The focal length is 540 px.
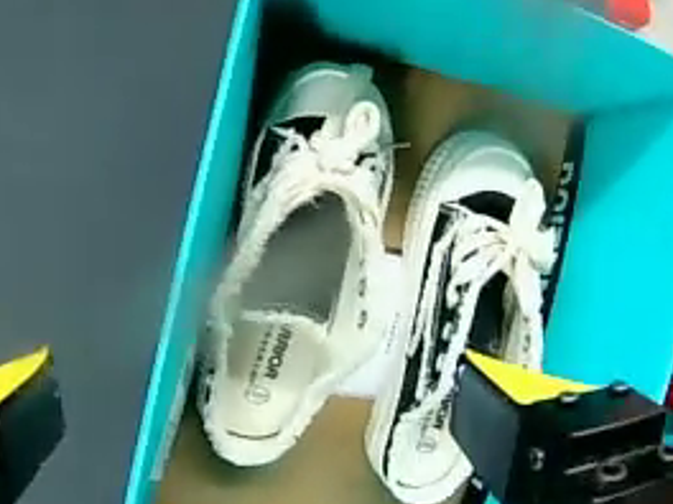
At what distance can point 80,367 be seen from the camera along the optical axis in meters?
0.354

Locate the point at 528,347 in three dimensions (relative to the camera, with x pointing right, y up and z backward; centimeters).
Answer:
(12.4, -6.4, -32.8)

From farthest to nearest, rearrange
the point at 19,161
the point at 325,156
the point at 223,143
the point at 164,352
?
the point at 19,161 > the point at 325,156 > the point at 223,143 > the point at 164,352

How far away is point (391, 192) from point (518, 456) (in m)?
0.315

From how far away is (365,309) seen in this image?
298 millimetres

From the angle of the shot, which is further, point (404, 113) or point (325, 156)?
point (404, 113)

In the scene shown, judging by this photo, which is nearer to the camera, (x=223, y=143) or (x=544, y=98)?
(x=223, y=143)

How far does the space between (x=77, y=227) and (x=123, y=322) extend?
0.075m

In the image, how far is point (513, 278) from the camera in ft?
1.084

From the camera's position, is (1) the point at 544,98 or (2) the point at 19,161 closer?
(2) the point at 19,161

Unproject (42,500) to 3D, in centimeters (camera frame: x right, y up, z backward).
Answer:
(-22.5, -21.1, -35.4)

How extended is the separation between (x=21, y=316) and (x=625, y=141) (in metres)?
0.461

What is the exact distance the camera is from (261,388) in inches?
13.97

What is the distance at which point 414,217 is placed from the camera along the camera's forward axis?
378 millimetres

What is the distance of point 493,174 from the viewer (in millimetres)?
348

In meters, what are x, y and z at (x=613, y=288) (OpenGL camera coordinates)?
(0.194, -0.031, -0.341)

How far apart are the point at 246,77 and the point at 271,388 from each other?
0.204 m

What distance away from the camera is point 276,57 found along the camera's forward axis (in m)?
0.358

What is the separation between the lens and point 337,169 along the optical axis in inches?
11.71

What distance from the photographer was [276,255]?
321 mm

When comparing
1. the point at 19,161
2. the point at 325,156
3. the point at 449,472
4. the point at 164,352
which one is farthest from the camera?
the point at 449,472

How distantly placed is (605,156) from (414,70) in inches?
6.44

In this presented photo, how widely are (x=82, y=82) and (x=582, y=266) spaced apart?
15.42 inches
